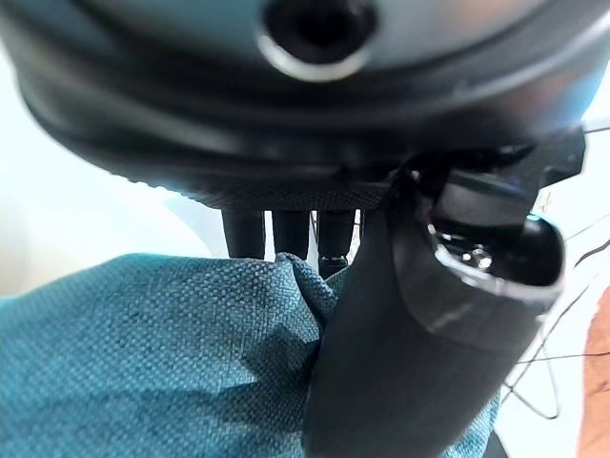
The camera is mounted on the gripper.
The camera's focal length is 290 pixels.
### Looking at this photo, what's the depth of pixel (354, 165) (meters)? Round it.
0.06 meters

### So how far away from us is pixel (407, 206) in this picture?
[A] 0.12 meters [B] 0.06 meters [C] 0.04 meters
[B]

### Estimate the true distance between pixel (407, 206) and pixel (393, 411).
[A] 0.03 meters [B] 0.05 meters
[B]

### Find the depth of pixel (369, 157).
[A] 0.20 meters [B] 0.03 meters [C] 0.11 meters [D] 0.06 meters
[D]

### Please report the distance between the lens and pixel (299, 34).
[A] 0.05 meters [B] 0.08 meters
[A]

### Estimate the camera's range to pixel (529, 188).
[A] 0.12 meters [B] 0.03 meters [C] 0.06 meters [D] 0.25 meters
[C]

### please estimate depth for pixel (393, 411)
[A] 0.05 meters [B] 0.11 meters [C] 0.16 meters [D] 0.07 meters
[D]

